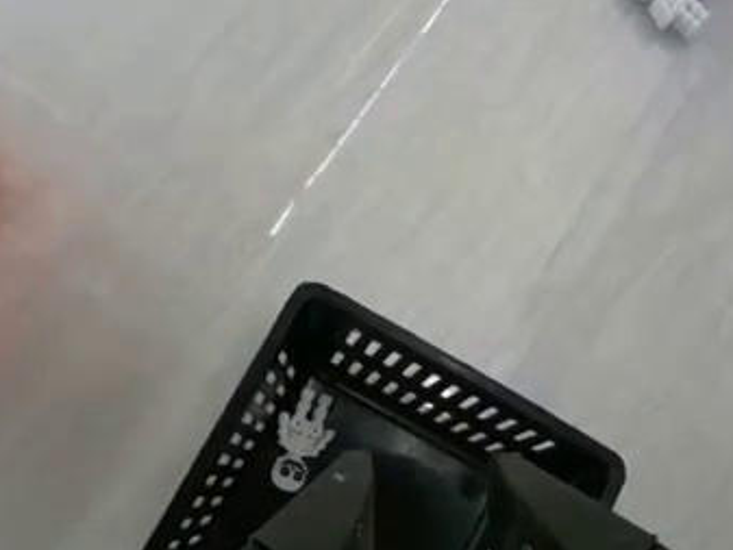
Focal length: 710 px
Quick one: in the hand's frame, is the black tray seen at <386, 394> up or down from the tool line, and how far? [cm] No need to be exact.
down by 4 centimetres
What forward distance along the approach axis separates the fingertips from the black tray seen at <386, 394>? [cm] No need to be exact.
13 centimetres
